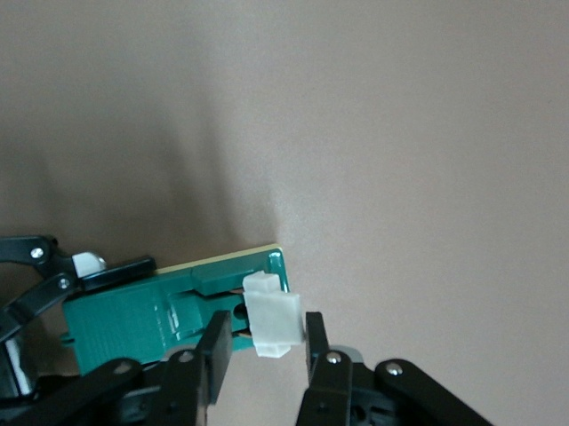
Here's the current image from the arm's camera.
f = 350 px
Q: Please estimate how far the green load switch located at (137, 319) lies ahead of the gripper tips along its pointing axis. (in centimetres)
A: Something like 1.8 cm.
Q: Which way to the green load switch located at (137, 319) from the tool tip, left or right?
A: I'm going with left.
